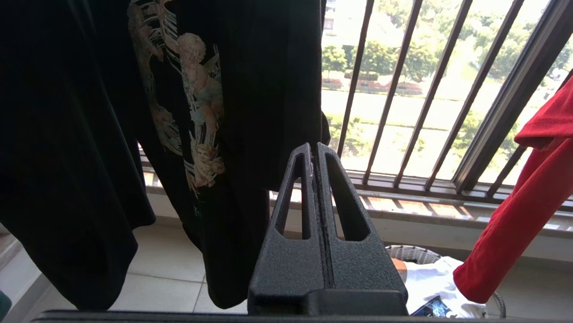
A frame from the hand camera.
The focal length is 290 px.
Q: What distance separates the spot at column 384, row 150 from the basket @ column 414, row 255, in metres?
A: 0.432 metres
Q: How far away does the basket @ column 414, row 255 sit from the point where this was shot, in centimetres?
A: 100.7 centimetres
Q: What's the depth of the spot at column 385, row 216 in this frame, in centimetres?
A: 122.8 centimetres
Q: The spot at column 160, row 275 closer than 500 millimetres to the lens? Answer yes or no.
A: no
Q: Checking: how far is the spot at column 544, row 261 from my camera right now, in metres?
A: 1.321 metres
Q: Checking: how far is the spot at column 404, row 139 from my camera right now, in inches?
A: 46.0 inches
